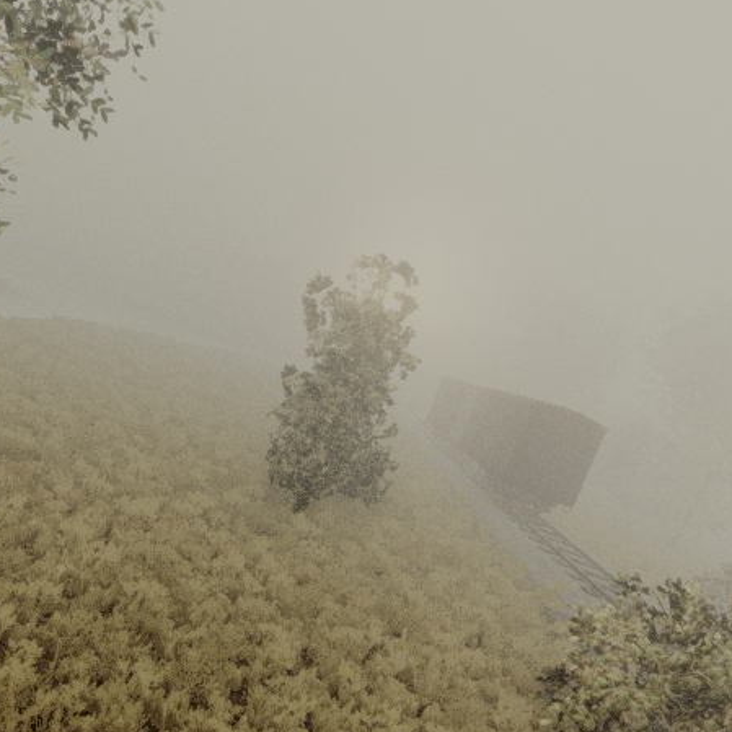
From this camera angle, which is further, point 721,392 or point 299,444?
point 721,392

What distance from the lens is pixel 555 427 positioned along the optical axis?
2217cm

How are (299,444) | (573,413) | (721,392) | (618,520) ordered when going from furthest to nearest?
1. (721,392)
2. (618,520)
3. (573,413)
4. (299,444)

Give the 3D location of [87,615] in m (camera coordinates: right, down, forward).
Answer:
(-3.74, 3.36, 6.51)

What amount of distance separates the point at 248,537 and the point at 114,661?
519 cm

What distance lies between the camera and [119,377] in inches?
860

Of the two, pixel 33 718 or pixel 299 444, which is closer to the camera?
pixel 33 718

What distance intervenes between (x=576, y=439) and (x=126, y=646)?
20.2 metres

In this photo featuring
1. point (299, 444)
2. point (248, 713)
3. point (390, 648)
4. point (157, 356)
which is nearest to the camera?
point (248, 713)

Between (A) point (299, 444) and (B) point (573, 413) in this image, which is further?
(B) point (573, 413)

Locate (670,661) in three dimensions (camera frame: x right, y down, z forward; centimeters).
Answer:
(419, 408, 692)

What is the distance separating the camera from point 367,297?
15.6m

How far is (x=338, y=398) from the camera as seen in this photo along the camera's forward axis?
14.2m

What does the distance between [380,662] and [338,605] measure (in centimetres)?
158

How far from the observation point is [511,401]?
24.6 meters

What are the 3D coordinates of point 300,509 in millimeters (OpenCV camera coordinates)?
(-1725, 3833, 13329)

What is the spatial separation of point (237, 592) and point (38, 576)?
3.13 meters

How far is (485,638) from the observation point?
10166 mm

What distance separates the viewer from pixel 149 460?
492 inches

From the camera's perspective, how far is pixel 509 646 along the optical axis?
34.1 feet

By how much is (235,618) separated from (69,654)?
259 cm
